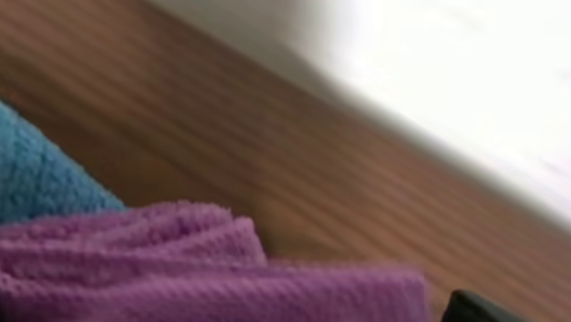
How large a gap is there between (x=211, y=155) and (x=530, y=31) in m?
0.143

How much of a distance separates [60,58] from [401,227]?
17.8 cm

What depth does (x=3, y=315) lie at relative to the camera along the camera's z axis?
89 mm

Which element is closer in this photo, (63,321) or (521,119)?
(63,321)

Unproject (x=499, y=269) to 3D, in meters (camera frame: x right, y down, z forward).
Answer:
(0.114, 0.059, 0.283)

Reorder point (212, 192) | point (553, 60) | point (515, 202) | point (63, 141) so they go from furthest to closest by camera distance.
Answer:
point (515, 202), point (553, 60), point (212, 192), point (63, 141)

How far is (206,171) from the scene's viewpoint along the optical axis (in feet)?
0.655

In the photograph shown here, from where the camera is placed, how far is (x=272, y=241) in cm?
21.0

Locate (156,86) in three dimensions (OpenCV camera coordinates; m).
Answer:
(-0.054, -0.031, 0.194)

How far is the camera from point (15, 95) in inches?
6.41

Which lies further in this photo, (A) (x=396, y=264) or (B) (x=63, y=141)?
(A) (x=396, y=264)

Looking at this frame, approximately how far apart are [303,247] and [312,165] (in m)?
0.038

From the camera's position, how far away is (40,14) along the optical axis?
173mm

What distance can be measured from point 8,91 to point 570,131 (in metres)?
0.266

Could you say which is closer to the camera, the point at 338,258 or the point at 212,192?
the point at 212,192

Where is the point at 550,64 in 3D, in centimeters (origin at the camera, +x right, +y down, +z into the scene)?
(11.6, -4.3, 22.9)

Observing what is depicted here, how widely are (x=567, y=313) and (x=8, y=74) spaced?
0.323m

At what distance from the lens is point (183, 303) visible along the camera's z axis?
10.0 centimetres

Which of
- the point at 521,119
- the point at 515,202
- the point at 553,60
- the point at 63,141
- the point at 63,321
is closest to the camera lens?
the point at 63,321

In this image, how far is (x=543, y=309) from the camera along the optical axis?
29.7cm

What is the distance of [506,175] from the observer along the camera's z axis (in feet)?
0.992

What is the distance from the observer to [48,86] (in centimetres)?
17.0

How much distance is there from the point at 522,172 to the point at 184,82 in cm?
20.9
